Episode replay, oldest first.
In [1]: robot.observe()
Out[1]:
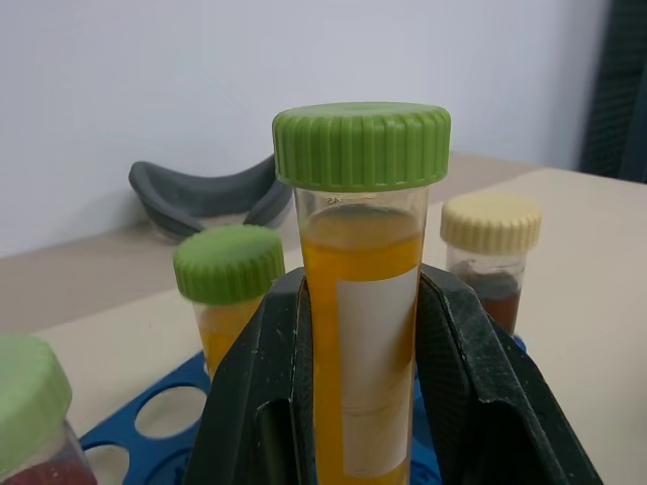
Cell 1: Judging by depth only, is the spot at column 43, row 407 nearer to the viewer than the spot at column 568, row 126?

yes

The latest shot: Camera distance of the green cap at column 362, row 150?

69 mm

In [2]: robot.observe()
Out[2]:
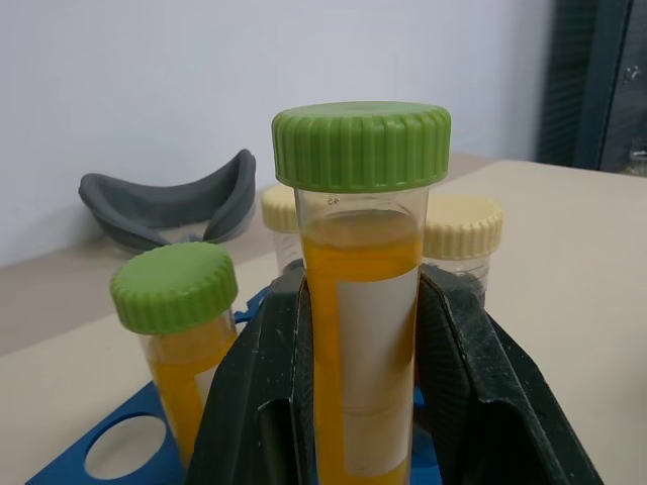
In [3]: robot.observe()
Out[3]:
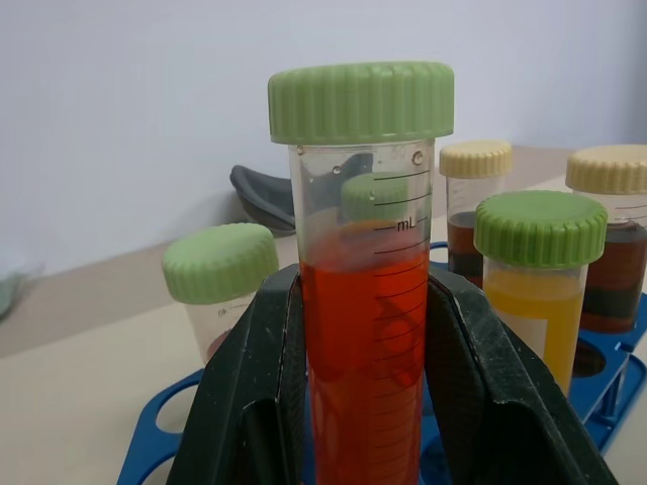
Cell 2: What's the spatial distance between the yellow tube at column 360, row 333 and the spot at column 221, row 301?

63 mm

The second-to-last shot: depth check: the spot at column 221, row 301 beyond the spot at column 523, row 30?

no

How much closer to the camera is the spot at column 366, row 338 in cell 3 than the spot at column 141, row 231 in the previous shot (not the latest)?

333 mm

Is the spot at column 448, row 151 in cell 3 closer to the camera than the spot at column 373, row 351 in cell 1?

no

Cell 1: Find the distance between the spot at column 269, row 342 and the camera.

69 mm

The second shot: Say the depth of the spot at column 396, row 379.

90 mm

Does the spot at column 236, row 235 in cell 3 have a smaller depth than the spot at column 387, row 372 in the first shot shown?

no

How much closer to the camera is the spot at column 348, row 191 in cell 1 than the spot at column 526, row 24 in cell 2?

833 mm

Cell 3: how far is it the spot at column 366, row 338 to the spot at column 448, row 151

149 mm

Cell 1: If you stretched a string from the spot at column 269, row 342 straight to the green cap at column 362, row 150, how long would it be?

37 mm

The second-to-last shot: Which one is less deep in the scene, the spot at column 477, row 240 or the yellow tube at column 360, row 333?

the yellow tube at column 360, row 333

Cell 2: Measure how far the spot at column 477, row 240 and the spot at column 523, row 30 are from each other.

1022 mm

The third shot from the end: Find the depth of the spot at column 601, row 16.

909 mm

